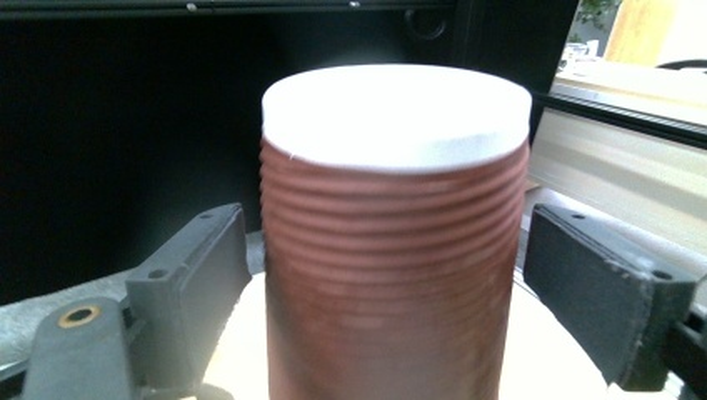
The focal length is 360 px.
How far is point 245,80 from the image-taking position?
117.9 centimetres

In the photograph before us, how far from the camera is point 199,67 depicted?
43.46 inches

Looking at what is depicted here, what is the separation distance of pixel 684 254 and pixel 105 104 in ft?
6.511

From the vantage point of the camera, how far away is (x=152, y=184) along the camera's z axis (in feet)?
3.894

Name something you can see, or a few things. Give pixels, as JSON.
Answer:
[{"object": "top cup", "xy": [396, 122]}]

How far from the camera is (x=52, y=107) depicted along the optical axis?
38.58 inches

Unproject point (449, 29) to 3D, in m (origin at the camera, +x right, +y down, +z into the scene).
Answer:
(0.366, -0.647, 1.371)

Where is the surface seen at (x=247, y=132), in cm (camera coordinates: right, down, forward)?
(-36.4, -23.2, 125.3)

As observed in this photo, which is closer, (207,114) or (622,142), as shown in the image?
(207,114)

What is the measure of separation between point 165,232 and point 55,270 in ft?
1.123

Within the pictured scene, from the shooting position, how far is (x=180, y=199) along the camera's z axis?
1249 millimetres

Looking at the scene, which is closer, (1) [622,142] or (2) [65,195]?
(2) [65,195]

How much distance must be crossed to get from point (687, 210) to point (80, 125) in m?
1.982

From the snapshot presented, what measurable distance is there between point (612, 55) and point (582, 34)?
0.571 meters

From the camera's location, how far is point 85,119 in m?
1.027

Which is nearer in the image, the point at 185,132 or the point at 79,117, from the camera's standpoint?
the point at 79,117

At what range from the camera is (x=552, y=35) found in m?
1.203

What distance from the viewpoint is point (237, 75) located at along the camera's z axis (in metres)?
1.161
